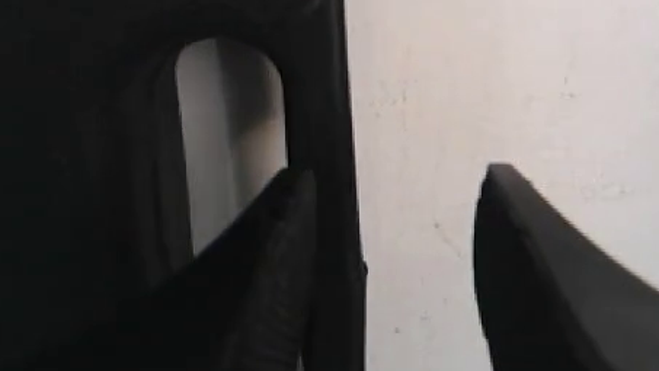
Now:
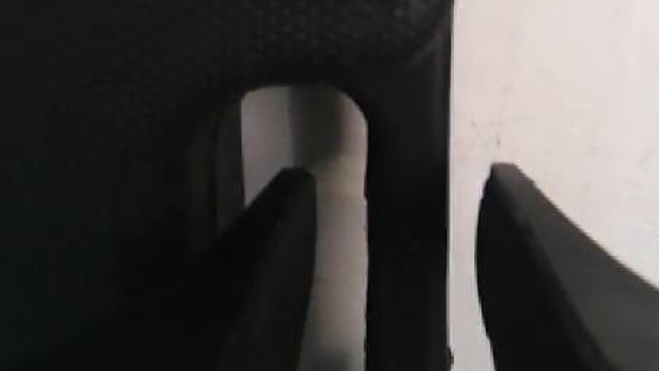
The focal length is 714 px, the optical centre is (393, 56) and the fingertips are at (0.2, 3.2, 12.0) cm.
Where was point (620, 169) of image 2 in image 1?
[507, 114]
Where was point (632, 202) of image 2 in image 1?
[519, 142]
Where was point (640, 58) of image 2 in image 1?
[515, 18]
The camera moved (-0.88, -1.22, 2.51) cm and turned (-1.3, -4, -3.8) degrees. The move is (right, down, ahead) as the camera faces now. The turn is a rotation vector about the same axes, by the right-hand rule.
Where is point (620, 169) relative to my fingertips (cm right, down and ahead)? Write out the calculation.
Same point in image 1: (507, 114)
Lens distortion: small
Corrected for the turn = (507, 114) rotated by (1.3, 4, 3.8) degrees = (555, 108)
Parallax in x = 555 - 620 = -65 px
Pixels from centre = 555 - 393 = 162 px
Depth = (focal length * move right - pixels from centre * move ahead) / parallax = (714 * (-0.88) - 162 * 2.51) / (-65) = (-628.32 - 406.62) / (-65) = -1034.94 / (-65) = 15.9 cm
Right of the camera = (x - centre x) * depth / focal length = (620 - 393) * 15.9 / 714 = 5.1 cm
Down from the camera = (y - centre y) * depth / focal length = (169 - 56) * 15.9 / 714 = 2.5 cm
Offset = (right, down, depth) - fingertips = (5.1, 2.5, 15.9) - (0.2, 3.2, 12.0) = (4.9, -0.7, 3.9) cm
Between the fingers? no
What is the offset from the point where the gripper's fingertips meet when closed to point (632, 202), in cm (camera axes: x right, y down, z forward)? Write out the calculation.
Same point in image 1: (519, 142)
Lens distortion: small
Corrected for the turn = (519, 142) rotated by (1.3, 4, 3.8) degrees = (565, 137)
Parallax in x = 565 - 632 = -67 px
Pixels from centre = 565 - 393 = 172 px
Depth = (focal length * move right - pixels from centre * move ahead) / parallax = (714 * (-0.88) - 172 * 2.51) / (-67) = (-628.32 - 431.72) / (-67) = -1060.04 / (-67) = 15.8 cm
Right of the camera = (x - centre x) * depth / focal length = (632 - 393) * 15.8 / 714 = 5.3 cm
Down from the camera = (y - centre y) * depth / focal length = (202 - 56) * 15.8 / 714 = 3.2 cm
Offset = (right, down, depth) - fingertips = (5.3, 3.2, 15.8) - (0.2, 3.2, 12.0) = (5.1, 0.0, 3.8) cm
Between the fingers? no
